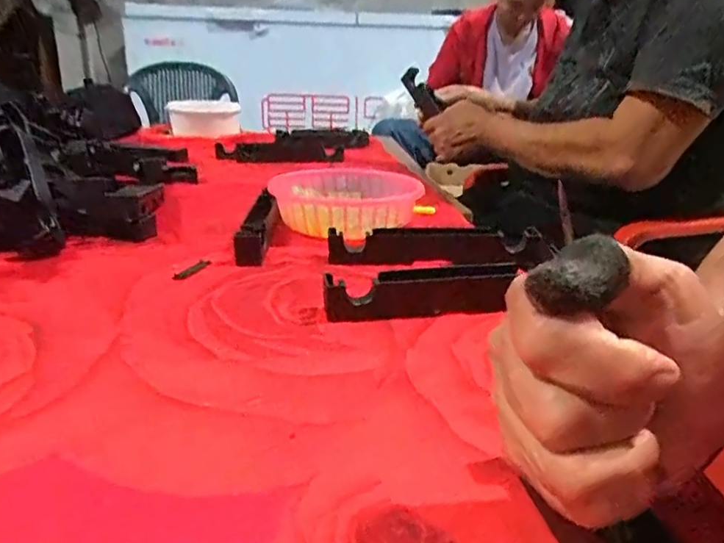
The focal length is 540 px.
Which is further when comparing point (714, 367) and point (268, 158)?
point (268, 158)

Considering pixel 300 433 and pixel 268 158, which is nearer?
pixel 300 433

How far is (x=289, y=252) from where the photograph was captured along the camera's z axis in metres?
0.535

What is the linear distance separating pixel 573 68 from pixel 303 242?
20.40 inches

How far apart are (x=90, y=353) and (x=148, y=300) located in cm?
8.2

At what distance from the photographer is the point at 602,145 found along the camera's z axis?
0.686 meters

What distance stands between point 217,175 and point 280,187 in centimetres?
28.0

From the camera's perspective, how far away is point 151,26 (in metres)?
2.179

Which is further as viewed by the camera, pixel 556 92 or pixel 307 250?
pixel 556 92

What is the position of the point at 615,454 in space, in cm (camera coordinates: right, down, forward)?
(7.7, 5.6, 16.5)

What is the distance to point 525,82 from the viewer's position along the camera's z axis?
1915 millimetres

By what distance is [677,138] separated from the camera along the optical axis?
2.111 feet

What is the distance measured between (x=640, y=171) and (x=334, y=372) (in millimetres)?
528

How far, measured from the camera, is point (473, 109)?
879 millimetres

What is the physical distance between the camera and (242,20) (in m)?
2.230

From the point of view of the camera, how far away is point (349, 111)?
2625 mm

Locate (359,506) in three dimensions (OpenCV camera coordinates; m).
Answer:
(-0.001, 0.099, 0.228)

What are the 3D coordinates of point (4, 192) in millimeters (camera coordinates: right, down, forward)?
(-309, -68, 465)

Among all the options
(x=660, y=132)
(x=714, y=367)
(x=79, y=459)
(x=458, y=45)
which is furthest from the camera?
(x=458, y=45)

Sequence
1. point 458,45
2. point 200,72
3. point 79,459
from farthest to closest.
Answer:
point 200,72 > point 458,45 > point 79,459

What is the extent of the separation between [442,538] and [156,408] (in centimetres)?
16.2

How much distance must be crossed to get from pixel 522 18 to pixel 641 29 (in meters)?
1.113

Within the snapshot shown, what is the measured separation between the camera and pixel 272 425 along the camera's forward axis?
27.5cm
